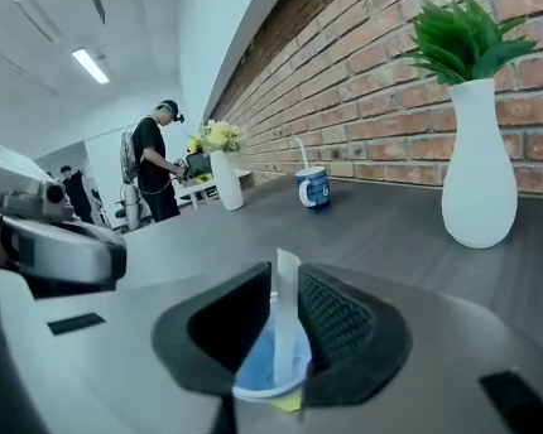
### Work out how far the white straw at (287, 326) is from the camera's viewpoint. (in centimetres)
12 centimetres

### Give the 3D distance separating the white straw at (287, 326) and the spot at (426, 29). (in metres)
0.30 metres

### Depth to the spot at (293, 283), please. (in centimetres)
11 centimetres

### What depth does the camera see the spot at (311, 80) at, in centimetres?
52 centimetres

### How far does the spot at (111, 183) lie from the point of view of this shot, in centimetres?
351 centimetres

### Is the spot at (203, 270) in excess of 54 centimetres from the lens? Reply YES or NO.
NO

